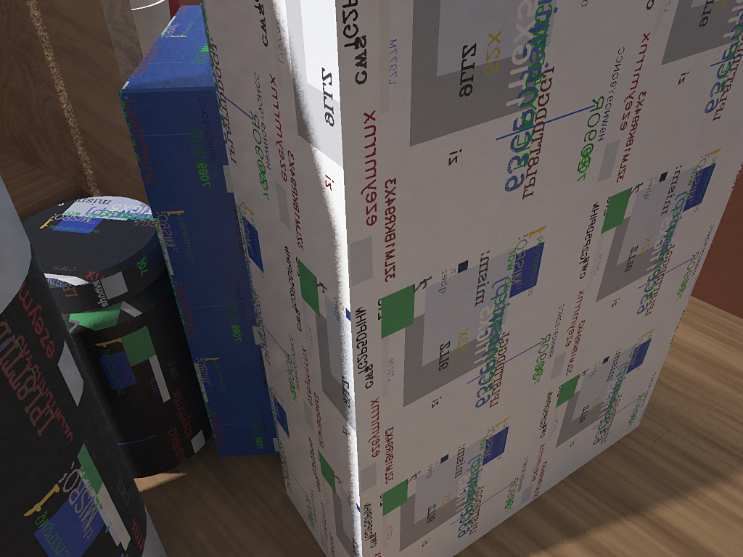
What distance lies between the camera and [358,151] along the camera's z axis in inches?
4.30

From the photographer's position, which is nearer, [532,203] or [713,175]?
[532,203]

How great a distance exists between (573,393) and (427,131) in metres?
0.141

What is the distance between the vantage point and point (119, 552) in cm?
18.4

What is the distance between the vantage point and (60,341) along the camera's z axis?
0.499 feet

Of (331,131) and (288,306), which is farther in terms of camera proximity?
(288,306)

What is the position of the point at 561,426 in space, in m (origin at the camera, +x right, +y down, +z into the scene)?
(0.072, 0.056, 0.232)

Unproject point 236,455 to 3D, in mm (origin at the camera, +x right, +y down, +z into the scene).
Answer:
(-60, 78, 272)

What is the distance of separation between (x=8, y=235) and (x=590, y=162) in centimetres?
13.4

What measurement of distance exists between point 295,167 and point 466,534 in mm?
169

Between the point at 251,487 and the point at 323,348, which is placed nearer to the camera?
the point at 323,348

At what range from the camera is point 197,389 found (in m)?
0.257

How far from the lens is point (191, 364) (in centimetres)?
24.8

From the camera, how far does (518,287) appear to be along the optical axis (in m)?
0.163

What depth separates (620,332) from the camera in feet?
0.713

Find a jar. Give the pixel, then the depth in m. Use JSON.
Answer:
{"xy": [125, 326], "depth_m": 0.212}

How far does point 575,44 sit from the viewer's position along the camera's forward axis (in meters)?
0.127

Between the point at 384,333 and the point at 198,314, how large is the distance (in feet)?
0.339
